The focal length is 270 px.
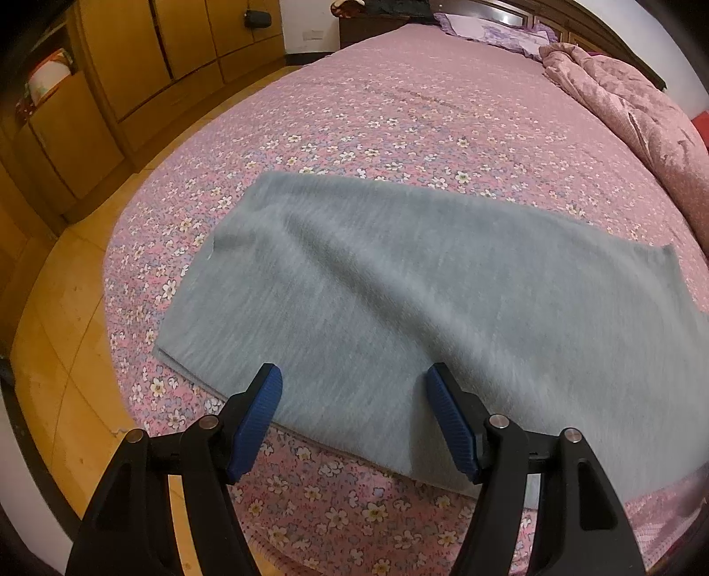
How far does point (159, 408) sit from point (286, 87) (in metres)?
0.39

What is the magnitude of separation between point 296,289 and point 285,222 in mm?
42

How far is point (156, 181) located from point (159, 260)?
0.12m

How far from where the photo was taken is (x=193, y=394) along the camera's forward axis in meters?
0.12

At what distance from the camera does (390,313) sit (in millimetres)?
121

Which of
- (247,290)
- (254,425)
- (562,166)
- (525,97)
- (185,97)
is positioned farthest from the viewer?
(185,97)

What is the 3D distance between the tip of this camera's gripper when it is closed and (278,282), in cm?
5.6

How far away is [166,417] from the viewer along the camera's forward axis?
0.12 metres

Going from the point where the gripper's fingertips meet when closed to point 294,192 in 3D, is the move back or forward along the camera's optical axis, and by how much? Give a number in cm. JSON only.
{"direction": "forward", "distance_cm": 2.4}

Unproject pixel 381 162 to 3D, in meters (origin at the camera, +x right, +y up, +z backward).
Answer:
(0.019, 0.095, -0.174)

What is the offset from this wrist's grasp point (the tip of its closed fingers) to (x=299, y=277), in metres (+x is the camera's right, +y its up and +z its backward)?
(-0.027, 0.045, -0.001)

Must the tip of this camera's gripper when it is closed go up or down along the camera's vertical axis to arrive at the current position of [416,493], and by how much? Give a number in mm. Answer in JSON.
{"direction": "down", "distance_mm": 52}

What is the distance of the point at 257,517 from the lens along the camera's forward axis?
0.10 m

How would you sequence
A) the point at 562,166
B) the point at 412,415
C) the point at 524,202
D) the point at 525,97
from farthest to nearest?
1. the point at 525,97
2. the point at 562,166
3. the point at 524,202
4. the point at 412,415

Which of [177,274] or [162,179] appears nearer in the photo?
[177,274]

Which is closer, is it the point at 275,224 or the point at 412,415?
the point at 412,415

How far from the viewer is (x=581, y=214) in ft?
0.50

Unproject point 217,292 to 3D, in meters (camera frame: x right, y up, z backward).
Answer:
(-0.071, 0.003, -0.130)

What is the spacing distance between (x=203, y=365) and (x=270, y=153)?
16.3cm

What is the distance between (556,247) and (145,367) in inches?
10.15

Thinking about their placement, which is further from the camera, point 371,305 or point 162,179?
point 162,179

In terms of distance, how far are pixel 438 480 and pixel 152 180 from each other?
0.33 meters

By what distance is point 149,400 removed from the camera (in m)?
0.12

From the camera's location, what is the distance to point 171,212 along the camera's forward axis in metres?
0.17

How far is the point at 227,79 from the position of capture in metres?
1.16

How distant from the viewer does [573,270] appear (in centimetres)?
12.4

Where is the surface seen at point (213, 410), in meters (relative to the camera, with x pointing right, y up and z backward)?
(-0.073, -0.058, -0.119)
